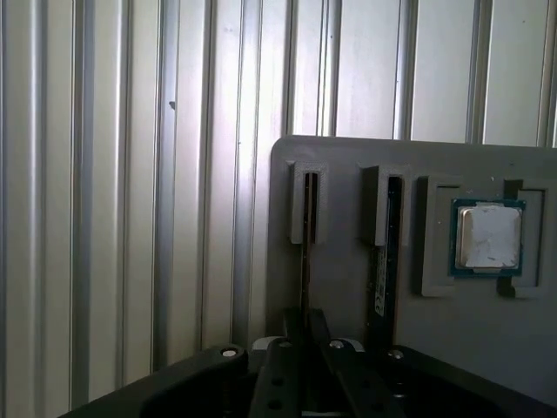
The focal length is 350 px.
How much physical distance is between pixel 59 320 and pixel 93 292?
0.022 m

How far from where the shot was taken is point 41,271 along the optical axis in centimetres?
16.9

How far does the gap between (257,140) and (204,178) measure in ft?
0.106

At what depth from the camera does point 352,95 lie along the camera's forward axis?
0.172m

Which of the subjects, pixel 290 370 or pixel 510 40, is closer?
pixel 290 370

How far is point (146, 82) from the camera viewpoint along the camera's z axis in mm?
167

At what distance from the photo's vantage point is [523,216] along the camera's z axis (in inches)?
6.36

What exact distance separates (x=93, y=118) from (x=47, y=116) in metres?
0.022

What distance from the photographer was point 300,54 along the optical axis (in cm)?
16.9

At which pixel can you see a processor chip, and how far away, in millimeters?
[488, 237], 159 millimeters

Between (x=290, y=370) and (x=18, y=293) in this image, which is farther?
(x=18, y=293)

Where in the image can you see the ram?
(305, 261)

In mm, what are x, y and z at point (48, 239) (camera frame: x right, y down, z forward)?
(-114, 13, 169)

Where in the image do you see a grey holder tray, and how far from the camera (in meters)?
[340, 287], 0.167 meters

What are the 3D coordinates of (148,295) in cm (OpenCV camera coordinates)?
(-6.6, 4.2, 17.3)

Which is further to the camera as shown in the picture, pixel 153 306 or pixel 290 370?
pixel 153 306

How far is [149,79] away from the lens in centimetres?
16.7

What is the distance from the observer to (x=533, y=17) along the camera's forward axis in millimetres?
174

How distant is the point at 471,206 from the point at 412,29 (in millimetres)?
93

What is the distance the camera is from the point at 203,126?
0.555 ft
